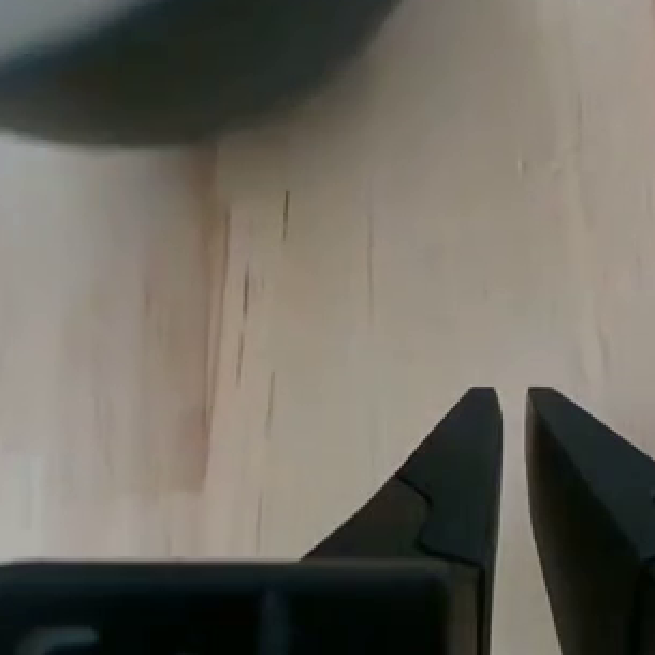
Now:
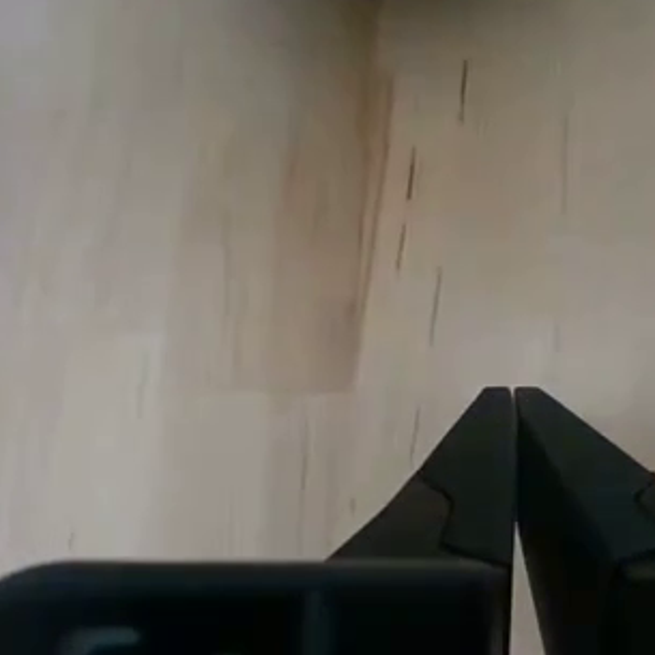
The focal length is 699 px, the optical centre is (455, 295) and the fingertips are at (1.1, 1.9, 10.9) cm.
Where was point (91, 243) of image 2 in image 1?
out of view
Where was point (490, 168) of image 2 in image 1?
[311, 280]
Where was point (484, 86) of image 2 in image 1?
[303, 210]
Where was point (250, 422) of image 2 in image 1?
[121, 521]
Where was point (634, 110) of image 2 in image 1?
[425, 218]
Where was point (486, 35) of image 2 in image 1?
[303, 164]
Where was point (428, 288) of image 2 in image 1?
[264, 391]
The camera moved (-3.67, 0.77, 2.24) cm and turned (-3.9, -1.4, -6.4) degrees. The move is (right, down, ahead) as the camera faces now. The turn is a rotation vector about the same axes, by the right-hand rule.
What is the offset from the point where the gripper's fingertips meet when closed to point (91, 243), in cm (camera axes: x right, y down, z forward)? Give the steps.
Match in image 1: out of view, so can't triangulate
Estimated depth ≈ 17.0 cm
Right of the camera = (x − centre x) × depth / focal length = (91 − 455) × 17.0 / 699 = -8.9 cm
Down from the camera = (y − centre y) × depth / focal length = (243 − 295) × 17.0 / 699 = -1.3 cm
From the fingertips = (right, down, depth) − fingertips = (-8.9, -1.3, 17.0) − (1.1, 1.9, 10.9) = (-10.0, -3.2, 6.1) cm
Would closing now pinch that exact spot? no
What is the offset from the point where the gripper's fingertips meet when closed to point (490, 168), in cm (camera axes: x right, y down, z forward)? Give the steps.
Match in image 1: (311, 280)
Lens distortion: small
Without the rotation = (311, 280) rotated by (3.9, 1.4, 6.4) degrees = (333, 217)
Disparity in x = 333 − 490 = -157 px
Pixels from centre = 333 − 455 = -122 px
Depth = (focal length × move right − pixels from centre × move ahead) / disparity = (699 × (-3.67) − (-122) × 2.24) / (-157) = (-2565.33 − (-273.28)) / (-157) = -2292.05 / (-157) = 14.6 cm
Right of the camera = (x − centre x) × depth / focal length = (490 − 455) × 14.6 / 699 = 0.7 cm
Down from the camera = (y − centre y) × depth / focal length = (168 − 295) × 14.6 / 699 = -2.7 cm
From the fingertips = (right, down, depth) − fingertips = (0.7, -2.7, 14.6) − (1.1, 1.9, 10.9) = (-0.4, -4.6, 3.7) cm
Would closing now pinch that exact spot? no
